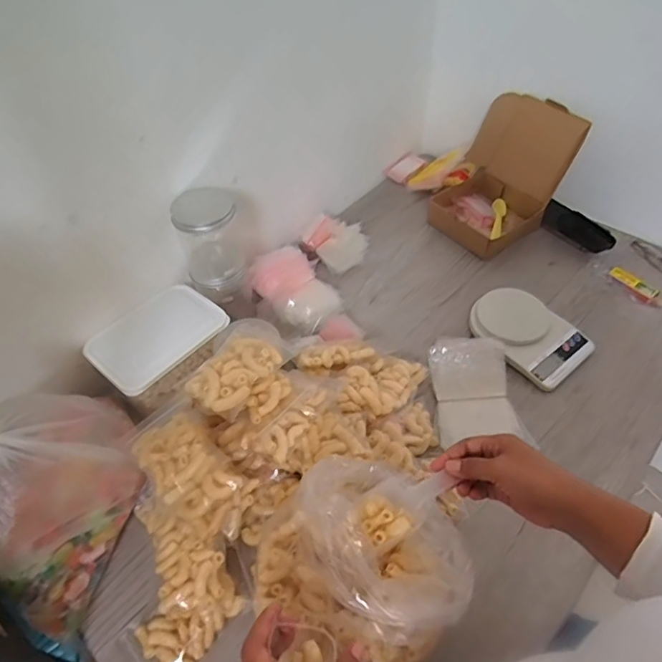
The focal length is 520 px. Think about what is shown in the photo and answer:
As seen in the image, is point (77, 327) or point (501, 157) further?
point (501, 157)

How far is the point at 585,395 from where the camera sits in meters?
0.772

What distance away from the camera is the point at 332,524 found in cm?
44.3

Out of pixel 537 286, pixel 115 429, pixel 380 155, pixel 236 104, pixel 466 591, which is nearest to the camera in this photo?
pixel 466 591

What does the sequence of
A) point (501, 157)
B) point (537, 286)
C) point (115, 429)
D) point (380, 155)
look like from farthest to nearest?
point (380, 155), point (501, 157), point (537, 286), point (115, 429)

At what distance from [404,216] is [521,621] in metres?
0.740

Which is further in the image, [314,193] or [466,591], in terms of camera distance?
[314,193]

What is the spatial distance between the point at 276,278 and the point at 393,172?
437 millimetres

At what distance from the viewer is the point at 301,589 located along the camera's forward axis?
52.9 cm

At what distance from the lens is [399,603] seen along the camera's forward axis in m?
0.424

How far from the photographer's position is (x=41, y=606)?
0.574 meters

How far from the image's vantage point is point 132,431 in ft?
2.247

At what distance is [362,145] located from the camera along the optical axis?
4.047ft

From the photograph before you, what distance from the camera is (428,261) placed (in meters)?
1.005

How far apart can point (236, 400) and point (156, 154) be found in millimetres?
402

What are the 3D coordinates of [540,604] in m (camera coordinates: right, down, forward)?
(0.246, 0.321, 0.609)

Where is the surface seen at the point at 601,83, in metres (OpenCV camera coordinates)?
(0.437, -0.400, 0.837)

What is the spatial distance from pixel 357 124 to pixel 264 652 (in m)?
1.091

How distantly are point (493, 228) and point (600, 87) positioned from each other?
283 mm

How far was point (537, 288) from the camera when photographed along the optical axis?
3.084ft

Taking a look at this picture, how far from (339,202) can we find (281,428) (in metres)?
0.588

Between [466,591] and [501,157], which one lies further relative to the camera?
[501,157]

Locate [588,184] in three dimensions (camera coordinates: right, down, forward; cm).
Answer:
(52.7, -30.0, 106.1)
